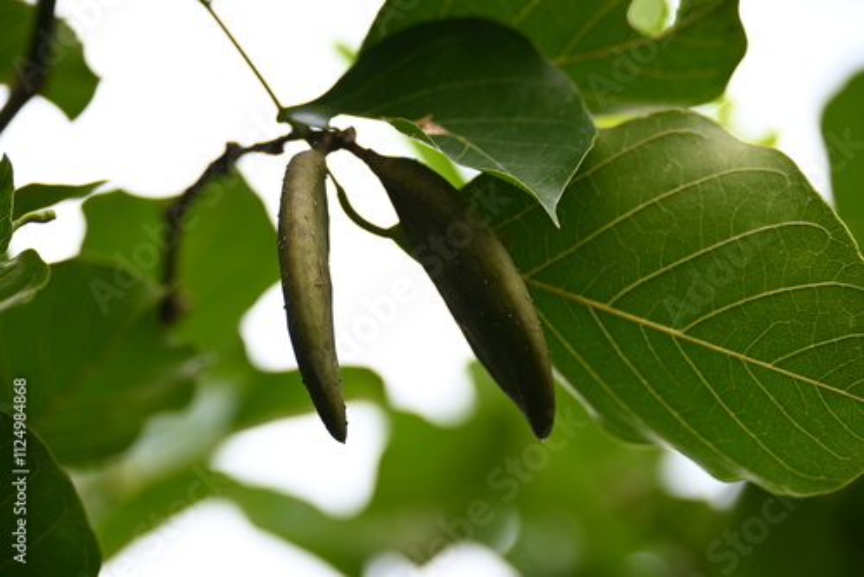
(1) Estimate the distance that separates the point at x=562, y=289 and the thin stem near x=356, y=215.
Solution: roughly 7.1 cm
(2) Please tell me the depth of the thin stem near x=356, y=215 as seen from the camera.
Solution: About 53.5 cm from the camera.
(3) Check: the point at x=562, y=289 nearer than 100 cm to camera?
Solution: Yep
